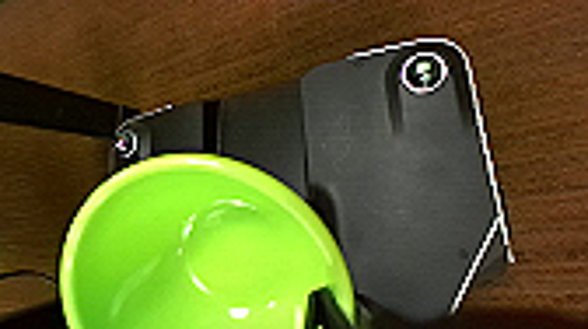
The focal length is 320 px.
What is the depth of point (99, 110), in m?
0.90
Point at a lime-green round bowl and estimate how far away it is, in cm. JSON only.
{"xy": [201, 250], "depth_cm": 16.7}
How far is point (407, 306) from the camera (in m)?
0.38
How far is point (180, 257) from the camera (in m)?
0.17
